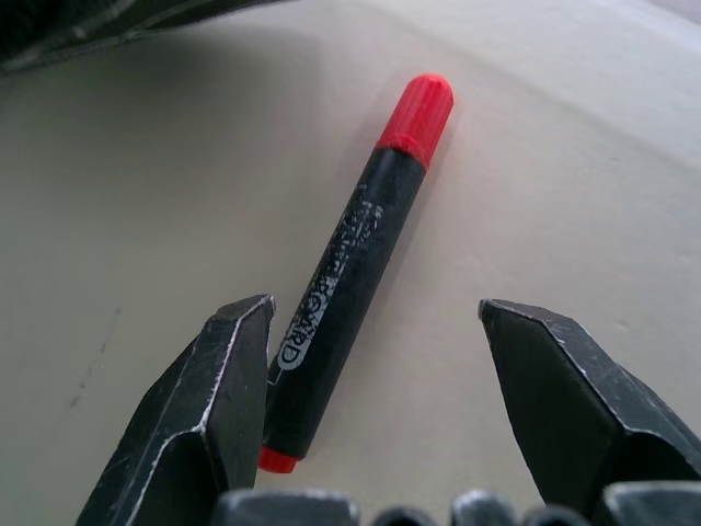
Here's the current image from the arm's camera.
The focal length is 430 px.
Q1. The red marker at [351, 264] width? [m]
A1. 0.018 metres

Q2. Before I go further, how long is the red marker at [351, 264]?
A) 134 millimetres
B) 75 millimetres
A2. A

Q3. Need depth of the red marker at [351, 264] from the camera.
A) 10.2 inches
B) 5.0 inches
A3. B

